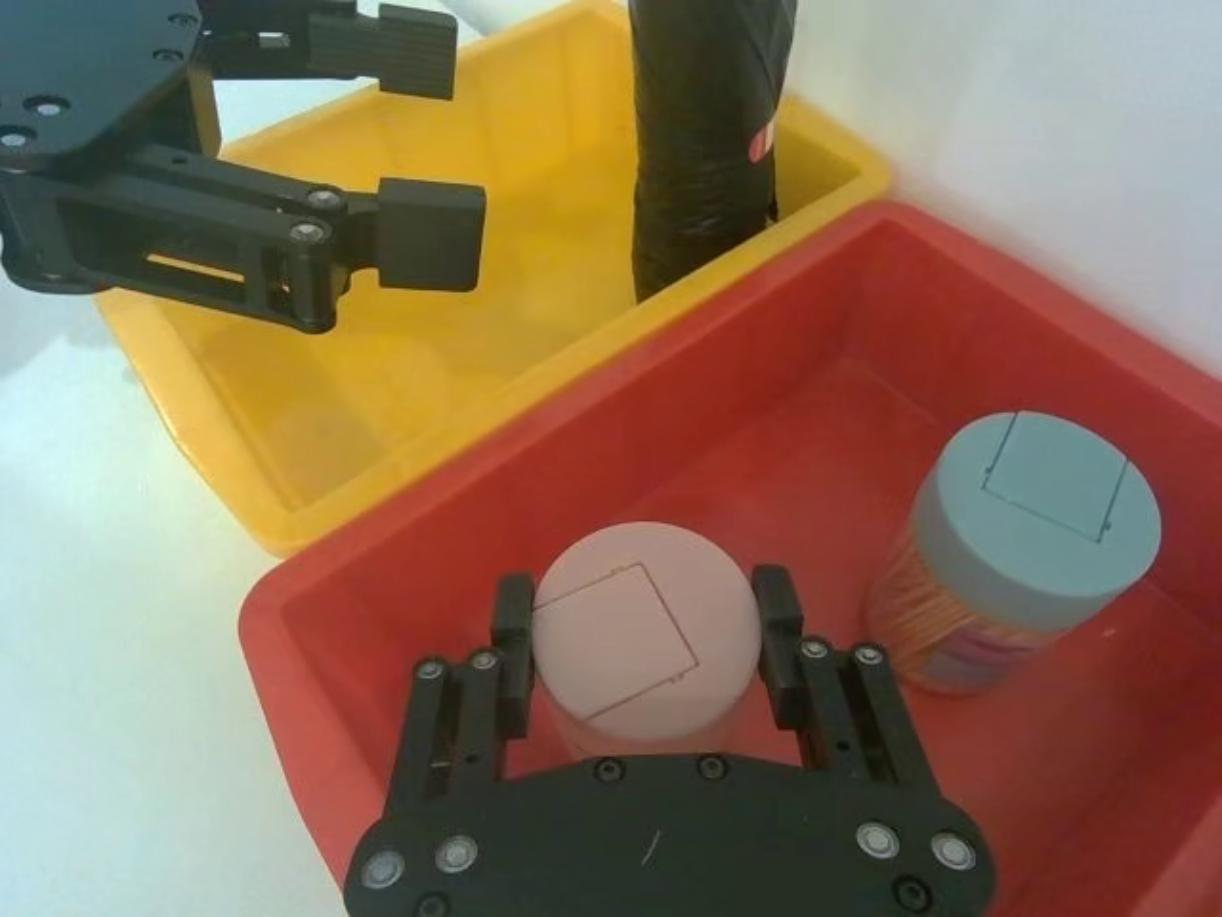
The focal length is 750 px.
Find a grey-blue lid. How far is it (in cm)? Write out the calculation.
Position in the image: (1037, 524)
Edge pixels: (978, 612), (1095, 435)
Size in the image = √((1095 - 978)² + (612 - 435)²) = 212 px
Physical size ≈ 5.1 cm
Distance from the camera = focal length × physical size / size in the image = 750 × 5.1 / 212 = 18.0 cm
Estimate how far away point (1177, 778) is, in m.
0.17
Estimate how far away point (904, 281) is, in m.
0.26
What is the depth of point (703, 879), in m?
0.10
